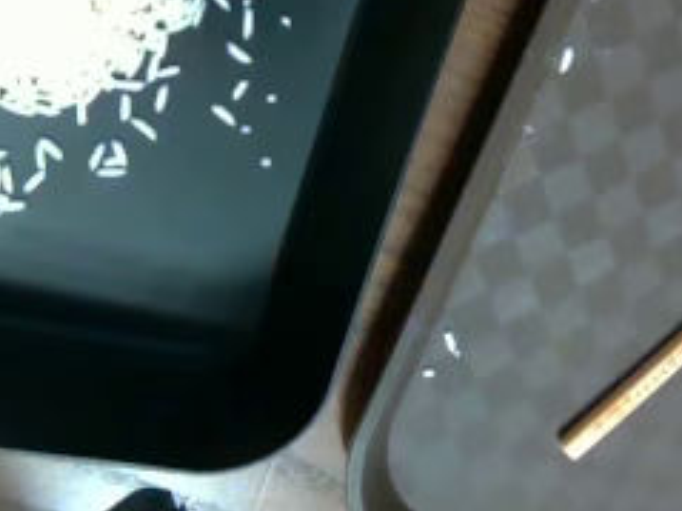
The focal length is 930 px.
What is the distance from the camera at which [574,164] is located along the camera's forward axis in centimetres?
24.8

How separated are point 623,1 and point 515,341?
0.327 feet

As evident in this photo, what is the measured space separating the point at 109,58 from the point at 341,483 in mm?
135

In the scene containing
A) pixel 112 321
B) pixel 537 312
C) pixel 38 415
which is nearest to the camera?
pixel 38 415

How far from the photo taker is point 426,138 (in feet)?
0.78

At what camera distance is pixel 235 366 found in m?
0.24

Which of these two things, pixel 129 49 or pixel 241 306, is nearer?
pixel 129 49

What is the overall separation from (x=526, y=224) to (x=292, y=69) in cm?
7.7

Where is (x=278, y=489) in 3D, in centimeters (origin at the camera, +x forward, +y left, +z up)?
(26.9, 1.7, -6.6)

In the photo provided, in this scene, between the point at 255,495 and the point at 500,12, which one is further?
the point at 255,495

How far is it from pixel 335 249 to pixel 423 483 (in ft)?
0.30

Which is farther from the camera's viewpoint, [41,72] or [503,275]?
[503,275]

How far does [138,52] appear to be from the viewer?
0.703ft

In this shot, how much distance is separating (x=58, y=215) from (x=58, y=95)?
1.12 inches

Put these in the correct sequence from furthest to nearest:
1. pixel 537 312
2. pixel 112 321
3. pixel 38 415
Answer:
pixel 537 312 > pixel 112 321 > pixel 38 415

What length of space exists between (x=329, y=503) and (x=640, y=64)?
0.501 ft

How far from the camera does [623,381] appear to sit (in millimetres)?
280

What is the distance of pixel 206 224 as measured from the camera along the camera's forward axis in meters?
0.23

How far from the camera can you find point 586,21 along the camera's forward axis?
233mm

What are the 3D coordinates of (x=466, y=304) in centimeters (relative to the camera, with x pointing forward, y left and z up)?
(25.8, -3.6, -1.3)

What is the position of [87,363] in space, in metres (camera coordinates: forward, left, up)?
(0.234, 0.060, -0.026)

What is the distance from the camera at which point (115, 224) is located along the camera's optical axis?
0.23 metres

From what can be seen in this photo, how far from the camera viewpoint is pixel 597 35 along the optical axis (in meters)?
0.24
